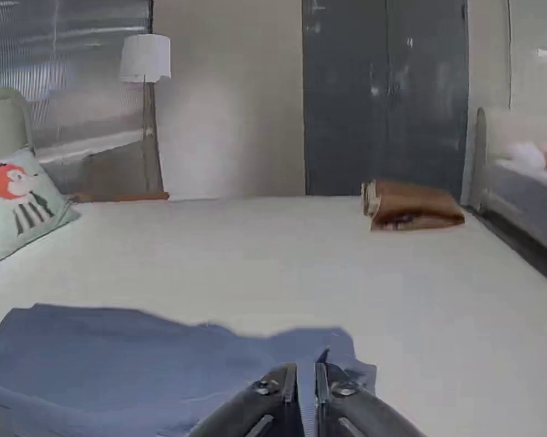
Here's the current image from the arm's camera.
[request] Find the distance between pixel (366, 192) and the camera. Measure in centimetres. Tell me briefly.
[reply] From the lens, pixel (366, 192) is about 103.8 centimetres away.
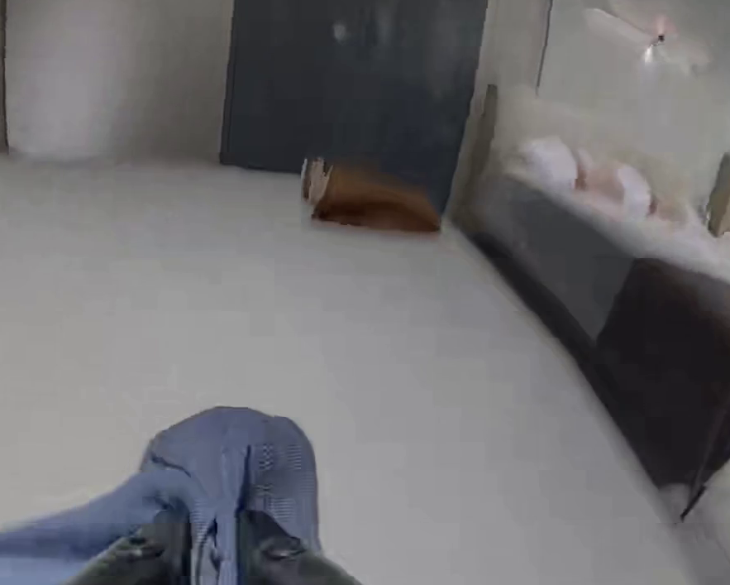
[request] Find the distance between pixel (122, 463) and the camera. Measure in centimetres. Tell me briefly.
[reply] From the lens, pixel (122, 463) is about 30.9 centimetres away.
